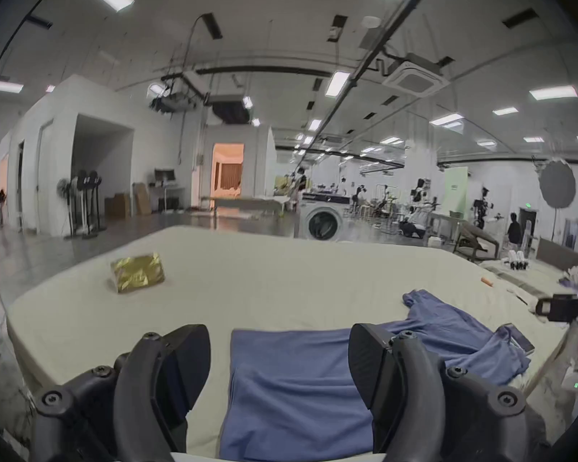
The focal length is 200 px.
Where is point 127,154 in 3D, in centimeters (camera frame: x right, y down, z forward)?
(-414.9, -203.2, 394.3)

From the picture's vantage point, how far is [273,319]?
1.461ft

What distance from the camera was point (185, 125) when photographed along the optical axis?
569.5 cm

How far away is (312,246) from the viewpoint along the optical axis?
1.09 metres

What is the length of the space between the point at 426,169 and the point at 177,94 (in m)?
8.60

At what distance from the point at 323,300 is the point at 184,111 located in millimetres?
7358

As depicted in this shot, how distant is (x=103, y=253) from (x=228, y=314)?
269.8 cm

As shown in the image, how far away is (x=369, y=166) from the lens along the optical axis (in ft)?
26.80

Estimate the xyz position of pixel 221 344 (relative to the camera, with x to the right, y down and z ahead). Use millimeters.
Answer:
(-128, 219, 340)

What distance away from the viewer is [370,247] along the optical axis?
1.18 m

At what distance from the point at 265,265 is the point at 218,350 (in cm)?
44.9

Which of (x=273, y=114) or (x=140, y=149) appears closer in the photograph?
(x=140, y=149)

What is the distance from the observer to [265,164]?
6907 millimetres

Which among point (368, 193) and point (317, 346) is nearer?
point (317, 346)

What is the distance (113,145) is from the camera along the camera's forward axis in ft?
12.52

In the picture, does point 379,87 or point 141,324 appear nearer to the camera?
point 141,324

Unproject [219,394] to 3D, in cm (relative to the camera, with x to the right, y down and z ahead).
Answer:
(-10.1, 24.8, 23.1)

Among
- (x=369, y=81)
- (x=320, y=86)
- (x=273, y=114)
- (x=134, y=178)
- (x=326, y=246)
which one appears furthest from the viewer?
(x=273, y=114)

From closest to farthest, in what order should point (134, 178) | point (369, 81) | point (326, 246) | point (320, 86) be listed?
1. point (326, 246)
2. point (134, 178)
3. point (369, 81)
4. point (320, 86)

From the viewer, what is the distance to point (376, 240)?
4195 mm

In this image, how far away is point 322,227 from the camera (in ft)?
7.95

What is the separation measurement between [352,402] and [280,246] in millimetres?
829

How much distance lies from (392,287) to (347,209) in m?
1.78
